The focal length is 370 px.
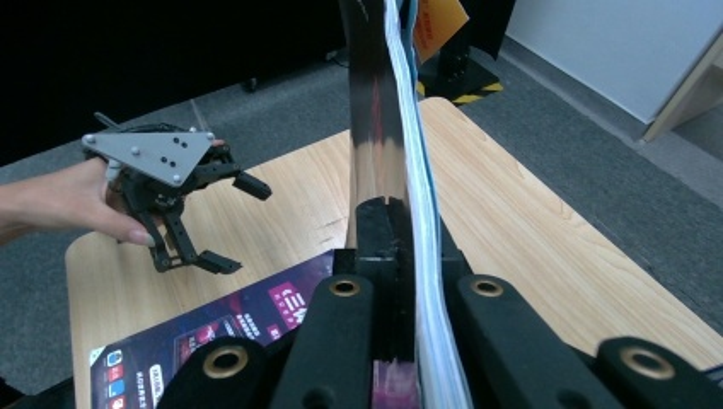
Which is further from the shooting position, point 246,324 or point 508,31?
point 508,31

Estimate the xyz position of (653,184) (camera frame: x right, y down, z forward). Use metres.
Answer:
(0.990, -0.065, 1.236)

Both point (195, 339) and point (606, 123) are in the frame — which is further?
point (606, 123)

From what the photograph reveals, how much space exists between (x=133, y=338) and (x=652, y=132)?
5.397ft

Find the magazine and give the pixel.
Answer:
[375,154]

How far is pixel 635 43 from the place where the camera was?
1259 mm

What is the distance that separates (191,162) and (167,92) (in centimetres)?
130.7

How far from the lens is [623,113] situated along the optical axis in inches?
54.39

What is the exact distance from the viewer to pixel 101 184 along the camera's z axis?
33.3 cm

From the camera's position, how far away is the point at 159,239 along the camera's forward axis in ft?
1.033

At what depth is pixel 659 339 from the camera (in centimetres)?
37.8

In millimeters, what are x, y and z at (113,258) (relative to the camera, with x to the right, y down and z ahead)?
(-310, 68, 461)

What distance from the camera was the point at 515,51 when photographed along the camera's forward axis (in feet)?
5.586

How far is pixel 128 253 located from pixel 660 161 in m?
1.607

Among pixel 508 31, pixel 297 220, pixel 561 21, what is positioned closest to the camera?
pixel 297 220

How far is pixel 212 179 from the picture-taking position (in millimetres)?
381

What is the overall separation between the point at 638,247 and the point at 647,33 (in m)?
0.718

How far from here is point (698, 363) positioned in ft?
1.194
